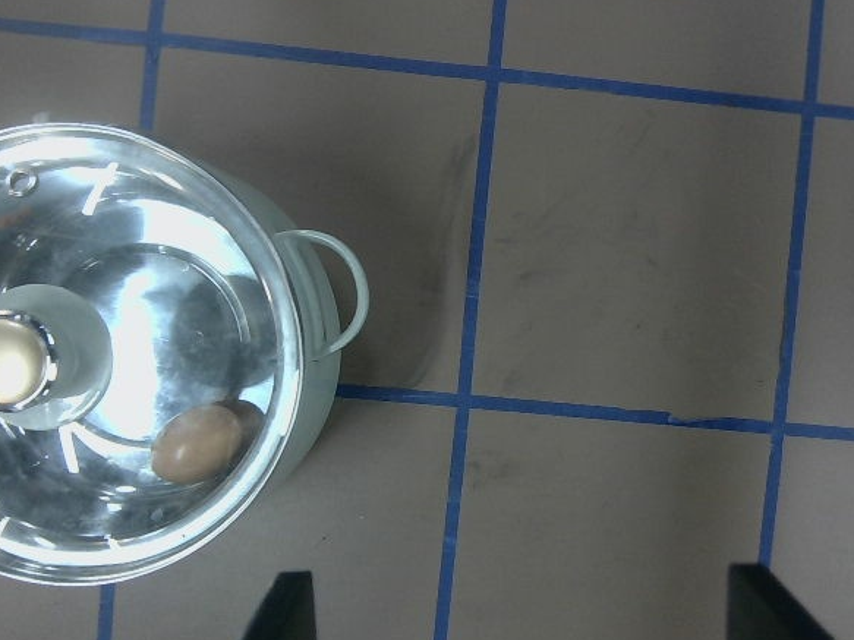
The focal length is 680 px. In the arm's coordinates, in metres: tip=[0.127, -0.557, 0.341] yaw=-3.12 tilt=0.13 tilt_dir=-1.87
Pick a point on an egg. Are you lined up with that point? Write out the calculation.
Egg: pixel (199, 443)
Where the gripper would land: (465, 423)
Offset right in the image: about -0.161 m
Offset up in the image: about 0.002 m
Image right, in the arm's axes = (cos(yaw), sin(yaw)) = (cos(-3.12), sin(-3.12)) = (-1.000, -0.022)
Image up, in the arm's axes = (-sin(yaw), cos(yaw)) = (0.022, -1.000)
Move = offset right * image right + offset up * image up = -0.161 * (-1.000, -0.022) + 0.002 * (0.022, -1.000) = (0.161, 0.002) m
Target = tip + move = (0.127, -0.557) + (0.161, 0.002) = (0.288, -0.555) m
Length of the move = sqrt(0.161^2 + 0.002^2) = 0.161 m
Lined up (within 0.02 m)? 0.161 >= 0.02, so no
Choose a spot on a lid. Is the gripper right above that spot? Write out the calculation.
Lid: pixel (104, 216)
Where the gripper would land: (465, 423)
Offset right in the image: about -0.220 m
Offset up in the image: about 0.141 m
Image right, in the arm's axes = (cos(yaw), sin(yaw)) = (cos(-3.12), sin(-3.12)) = (-1.000, -0.022)
Image up, in the arm's axes = (-sin(yaw), cos(yaw)) = (0.022, -1.000)
Move = offset right * image right + offset up * image up = -0.220 * (-1.000, -0.022) + 0.141 * (0.022, -1.000) = (0.223, -0.136) m
Target = tip + move = (0.127, -0.557) + (0.223, -0.136) = (0.350, -0.693) m
Length of the move = sqrt(0.223^2 + (-0.136)^2) = 0.261 m
Lined up (within 0.02 m)? 0.261 >= 0.02, so no
